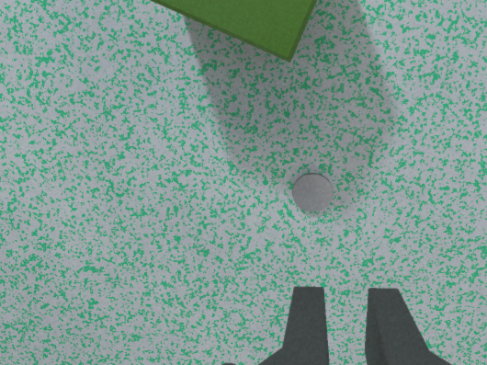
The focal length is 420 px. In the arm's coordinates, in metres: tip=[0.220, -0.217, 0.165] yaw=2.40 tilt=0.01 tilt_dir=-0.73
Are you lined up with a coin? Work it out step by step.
Coin: at (312, 192)
Where the gripper would land: (328, 192)
Error right in the picture ≈ -0.008 m
Error up in the picture ≈ 0.000 m
Picture right, in the arm's axes = (cos(yaw), sin(yaw)) = (cos(2.40), sin(2.40)) = (-0.737, 0.675)
Picture up, in the arm's axes = (-sin(yaw), cos(yaw)) = (-0.675, -0.737)
Move = error right × picture right + error up × picture up = -0.008 × (-0.737, 0.675) + 0.000 × (-0.675, -0.737) = (0.006, -0.005) m
Goal = tip + move = (0.220, -0.217) + (0.006, -0.005) = (0.226, -0.222) m
Distance to move = √(0.006² + (-0.005)²) = 0.008 m
Lined up (within 0.02 m)? 0.008 < 0.02, so yes
